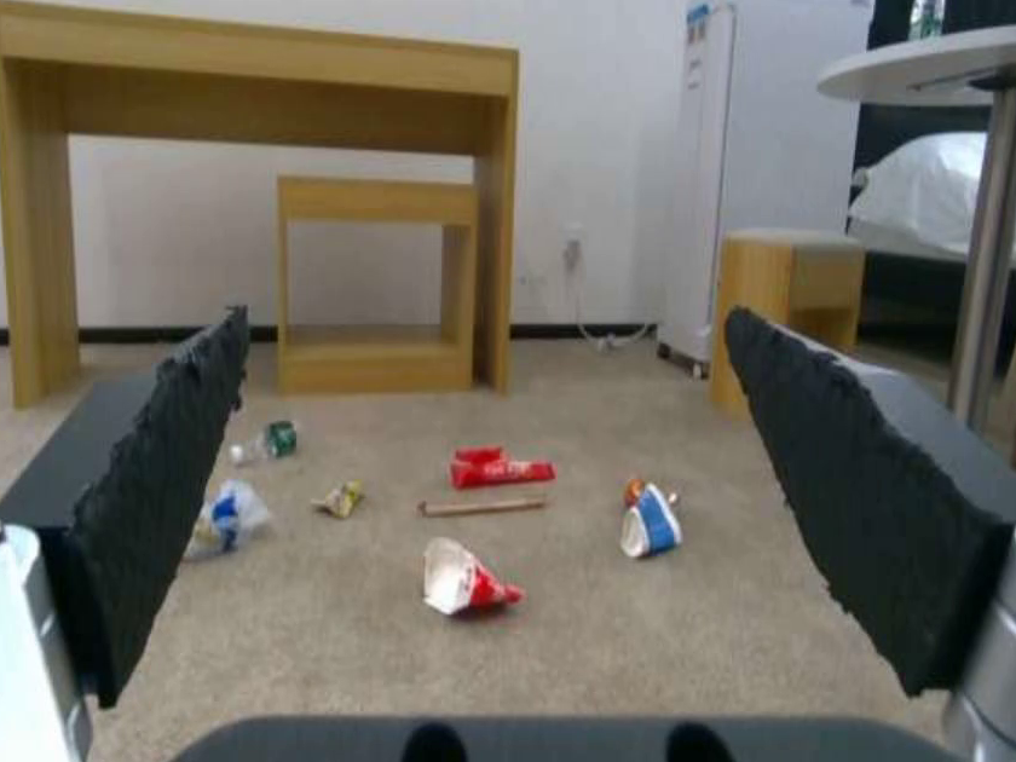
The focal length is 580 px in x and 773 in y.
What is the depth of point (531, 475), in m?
1.26
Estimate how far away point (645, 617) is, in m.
0.89
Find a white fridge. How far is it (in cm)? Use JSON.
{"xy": [762, 142], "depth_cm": 198.7}
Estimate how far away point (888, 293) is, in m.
2.64
